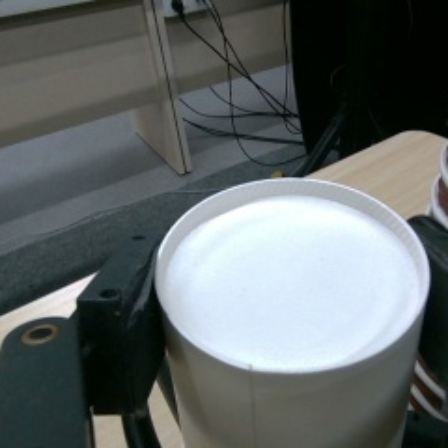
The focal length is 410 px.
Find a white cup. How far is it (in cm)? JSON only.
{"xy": [294, 271], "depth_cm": 8.4}
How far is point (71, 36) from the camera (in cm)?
119.2
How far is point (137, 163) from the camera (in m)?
1.75
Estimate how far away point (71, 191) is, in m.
1.62
